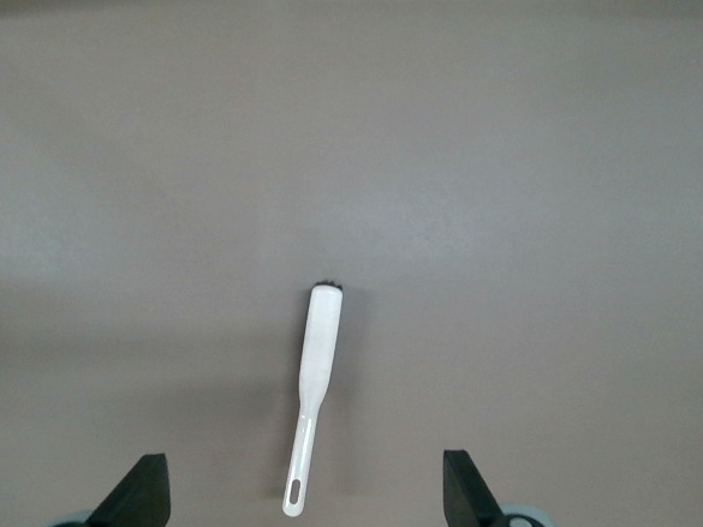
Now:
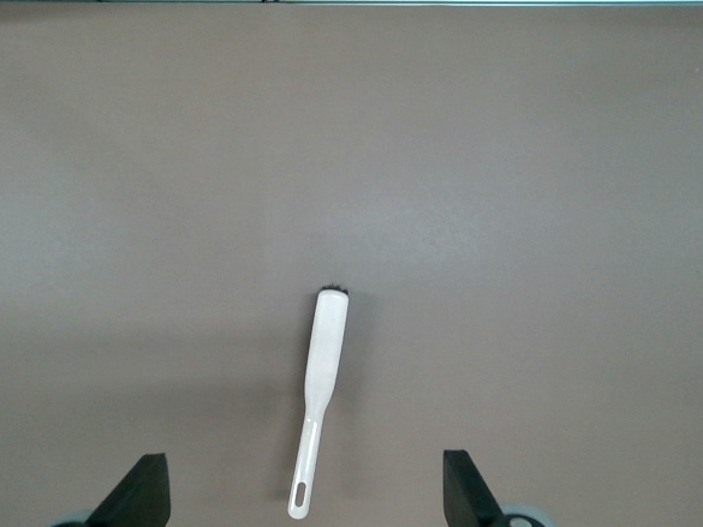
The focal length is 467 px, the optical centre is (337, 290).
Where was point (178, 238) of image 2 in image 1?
[171, 234]
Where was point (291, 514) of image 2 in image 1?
[286, 512]
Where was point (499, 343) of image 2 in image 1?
[495, 338]
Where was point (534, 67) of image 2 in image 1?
[528, 60]
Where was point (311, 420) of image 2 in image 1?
[306, 417]
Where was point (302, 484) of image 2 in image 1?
[296, 481]
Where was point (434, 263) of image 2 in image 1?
[429, 258]
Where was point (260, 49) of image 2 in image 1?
[251, 44]
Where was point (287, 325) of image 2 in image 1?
[281, 322]
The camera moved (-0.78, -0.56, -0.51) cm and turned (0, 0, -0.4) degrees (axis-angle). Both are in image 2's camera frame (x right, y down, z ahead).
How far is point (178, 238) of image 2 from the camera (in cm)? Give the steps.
Same point in image 1: (171, 234)
Lens distortion: small
With the camera's turn undone = (171, 234) rotated by (0, 0, 0.4) degrees = (171, 233)
Shift in x = 171 − 178 = -7 px, too small to triangulate
Depth by eye ≈ 62.4 cm
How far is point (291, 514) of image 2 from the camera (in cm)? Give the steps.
Same point in image 1: (286, 512)
Lens distortion: small
With the camera's turn undone = (286, 512) rotated by (0, 0, 0.4) degrees = (284, 512)
Shift in x = 284 − 291 = -7 px, too small to triangulate
Depth by eye ≈ 59.3 cm
